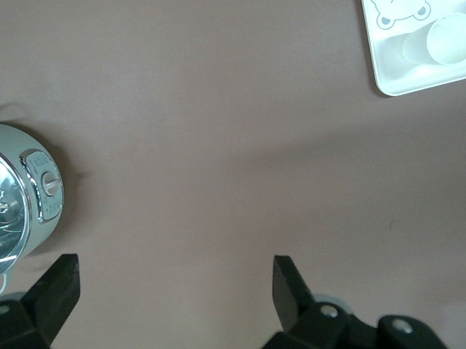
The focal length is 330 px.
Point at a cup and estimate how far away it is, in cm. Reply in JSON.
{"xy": [438, 43], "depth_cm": 53.4}
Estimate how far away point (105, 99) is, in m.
0.60
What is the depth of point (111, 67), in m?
0.59
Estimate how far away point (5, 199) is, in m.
0.53
